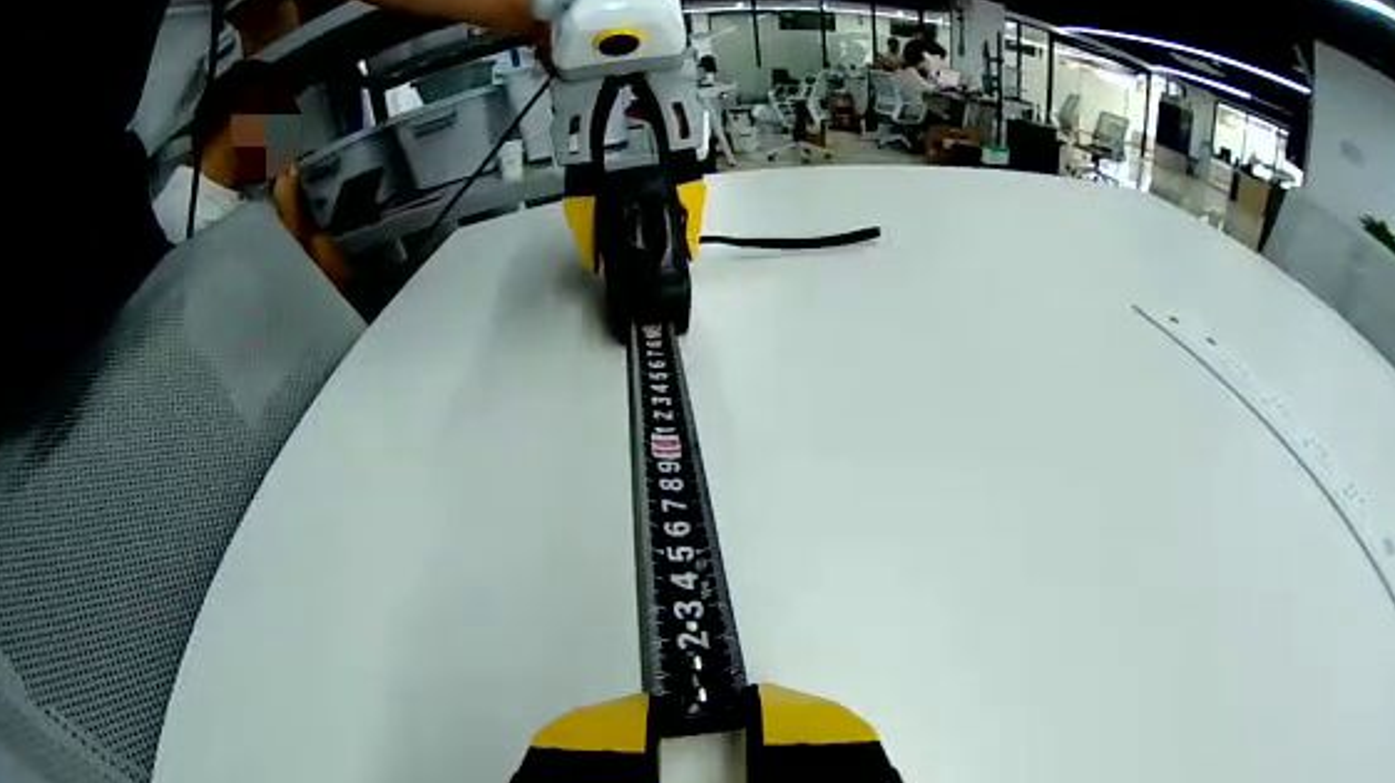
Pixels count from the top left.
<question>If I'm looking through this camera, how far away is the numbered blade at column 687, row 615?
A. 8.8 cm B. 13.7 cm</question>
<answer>B.</answer>
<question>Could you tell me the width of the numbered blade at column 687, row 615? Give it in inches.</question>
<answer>0.9 in</answer>
